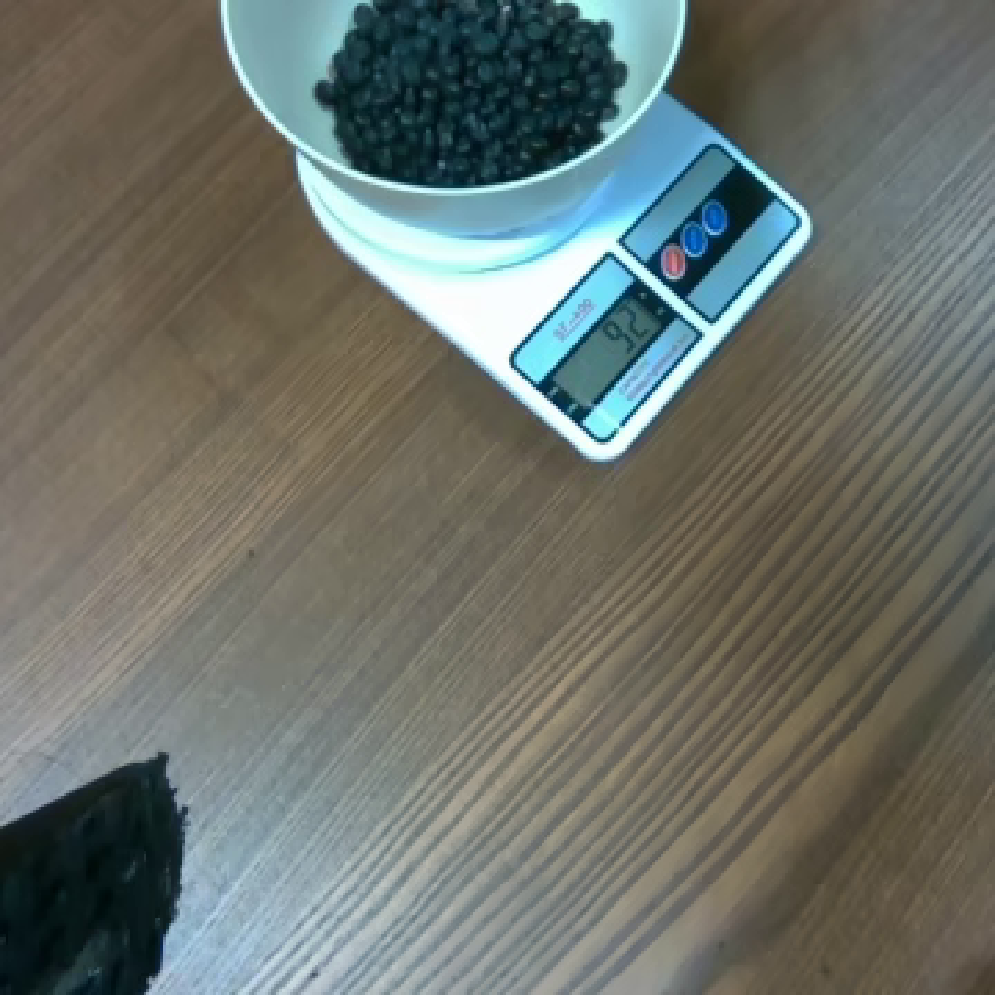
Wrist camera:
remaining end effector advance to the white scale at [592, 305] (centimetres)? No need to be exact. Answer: 31 centimetres
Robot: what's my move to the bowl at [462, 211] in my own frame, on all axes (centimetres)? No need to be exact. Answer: left: 5 centimetres; up: 2 centimetres; forward: 26 centimetres
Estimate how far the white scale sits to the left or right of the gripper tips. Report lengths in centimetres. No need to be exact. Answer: left: 1 centimetre
